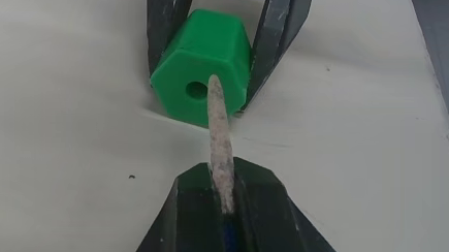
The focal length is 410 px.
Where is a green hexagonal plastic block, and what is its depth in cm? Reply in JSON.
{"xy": [210, 44], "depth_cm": 14.1}
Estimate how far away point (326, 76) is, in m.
0.181
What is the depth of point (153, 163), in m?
0.139
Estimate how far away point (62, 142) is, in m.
0.141
